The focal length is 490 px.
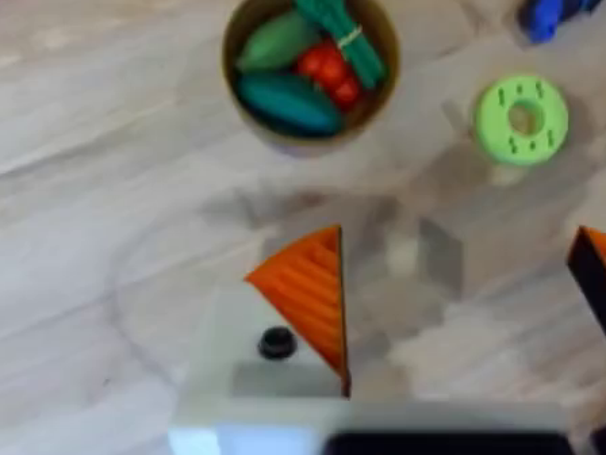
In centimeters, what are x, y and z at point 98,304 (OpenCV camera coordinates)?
(-18.5, 6.9, 46.2)

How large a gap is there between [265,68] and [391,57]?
10.1 centimetres

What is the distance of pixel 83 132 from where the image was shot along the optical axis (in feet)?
1.535

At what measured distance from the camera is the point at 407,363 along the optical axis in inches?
18.32

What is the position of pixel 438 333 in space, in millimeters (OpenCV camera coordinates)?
(131, 102, 467)

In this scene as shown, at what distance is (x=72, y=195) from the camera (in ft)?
1.528

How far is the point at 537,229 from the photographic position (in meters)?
0.473

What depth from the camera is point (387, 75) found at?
39.9cm

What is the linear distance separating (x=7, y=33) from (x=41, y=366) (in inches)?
11.97

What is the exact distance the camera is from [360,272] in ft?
1.535

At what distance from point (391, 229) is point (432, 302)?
0.265 ft

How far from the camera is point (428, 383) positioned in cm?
46.5

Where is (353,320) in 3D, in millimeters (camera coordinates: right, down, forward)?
(49, 88, 466)

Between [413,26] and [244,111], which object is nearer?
[244,111]

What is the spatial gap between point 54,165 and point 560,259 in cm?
48.9

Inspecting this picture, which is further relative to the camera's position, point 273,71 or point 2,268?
point 2,268

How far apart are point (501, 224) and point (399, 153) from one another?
0.400ft

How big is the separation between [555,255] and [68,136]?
0.477 m

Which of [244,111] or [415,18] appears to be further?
[415,18]

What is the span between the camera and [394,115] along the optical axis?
0.475 metres

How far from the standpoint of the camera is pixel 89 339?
461 mm
